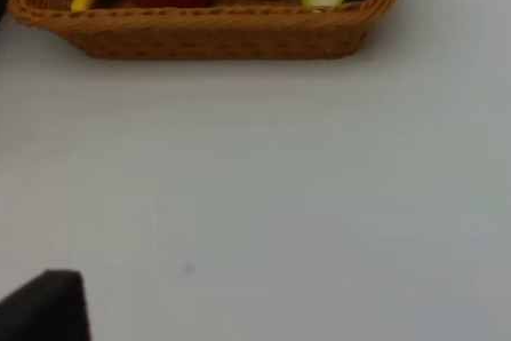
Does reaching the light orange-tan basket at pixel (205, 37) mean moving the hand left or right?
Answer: left
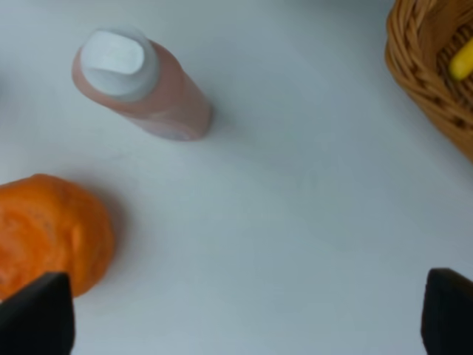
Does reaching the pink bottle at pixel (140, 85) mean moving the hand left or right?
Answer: left
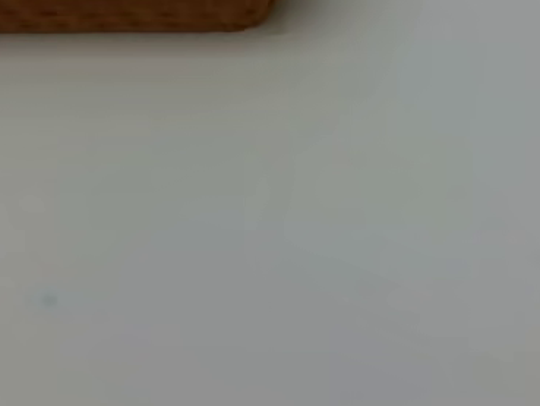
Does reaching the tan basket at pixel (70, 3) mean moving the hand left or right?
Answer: left
